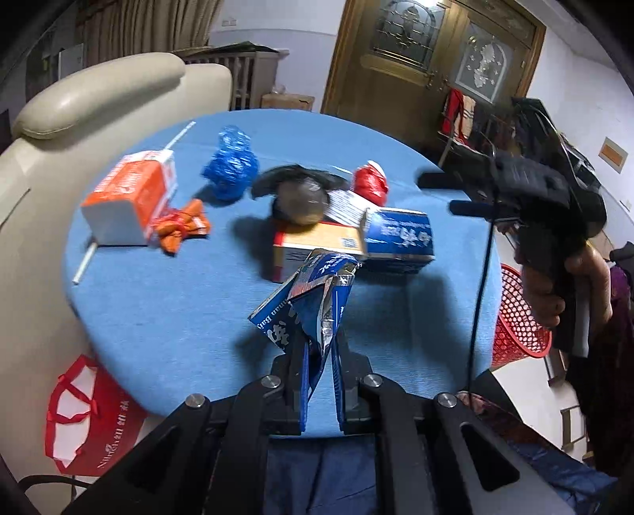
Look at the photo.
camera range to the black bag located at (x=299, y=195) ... 20 cm.
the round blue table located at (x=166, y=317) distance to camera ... 19 cm.
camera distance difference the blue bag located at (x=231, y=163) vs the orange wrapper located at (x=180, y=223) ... 4 cm.
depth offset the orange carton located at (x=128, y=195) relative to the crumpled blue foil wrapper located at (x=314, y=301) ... 8 cm.
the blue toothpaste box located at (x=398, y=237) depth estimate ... 24 cm.
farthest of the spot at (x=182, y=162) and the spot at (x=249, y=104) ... The spot at (x=249, y=104).
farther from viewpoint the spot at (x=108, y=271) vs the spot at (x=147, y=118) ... The spot at (x=147, y=118).
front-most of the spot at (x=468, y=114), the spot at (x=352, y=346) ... The spot at (x=352, y=346).
